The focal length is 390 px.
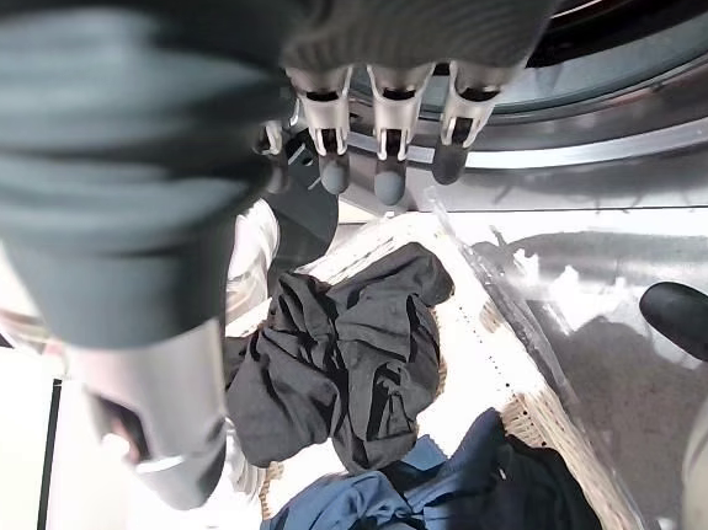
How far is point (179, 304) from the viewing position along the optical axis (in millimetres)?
59

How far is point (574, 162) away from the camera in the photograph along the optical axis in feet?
1.234

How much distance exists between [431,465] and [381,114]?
32.0 centimetres

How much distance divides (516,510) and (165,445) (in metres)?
0.296

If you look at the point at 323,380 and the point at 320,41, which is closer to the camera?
the point at 320,41

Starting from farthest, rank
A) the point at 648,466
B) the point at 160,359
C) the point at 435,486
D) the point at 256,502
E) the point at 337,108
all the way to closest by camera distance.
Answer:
the point at 648,466, the point at 256,502, the point at 435,486, the point at 337,108, the point at 160,359

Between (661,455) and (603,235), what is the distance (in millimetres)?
312

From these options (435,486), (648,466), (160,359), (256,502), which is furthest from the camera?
(648,466)

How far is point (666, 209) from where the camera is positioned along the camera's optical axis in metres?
0.567

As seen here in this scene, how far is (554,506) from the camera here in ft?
0.919

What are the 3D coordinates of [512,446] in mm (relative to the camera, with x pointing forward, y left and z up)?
(315, -129, -148)

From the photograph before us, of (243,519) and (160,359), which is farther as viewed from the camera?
(243,519)

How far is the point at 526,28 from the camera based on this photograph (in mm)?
78

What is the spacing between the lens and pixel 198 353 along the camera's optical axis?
0.066 meters

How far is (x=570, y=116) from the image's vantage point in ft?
1.140

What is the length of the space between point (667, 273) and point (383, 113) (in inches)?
23.84

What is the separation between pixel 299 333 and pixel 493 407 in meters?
0.189

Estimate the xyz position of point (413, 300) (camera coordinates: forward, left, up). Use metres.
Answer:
(0.366, -0.056, -0.034)

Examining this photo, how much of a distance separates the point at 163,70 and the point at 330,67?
0.048 meters

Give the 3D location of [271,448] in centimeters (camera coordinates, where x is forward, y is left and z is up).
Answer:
(36.3, 7.9, -17.7)

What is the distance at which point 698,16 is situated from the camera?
0.260 meters

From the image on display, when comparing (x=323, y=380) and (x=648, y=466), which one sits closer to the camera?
(x=323, y=380)

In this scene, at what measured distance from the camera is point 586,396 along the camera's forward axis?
578 mm
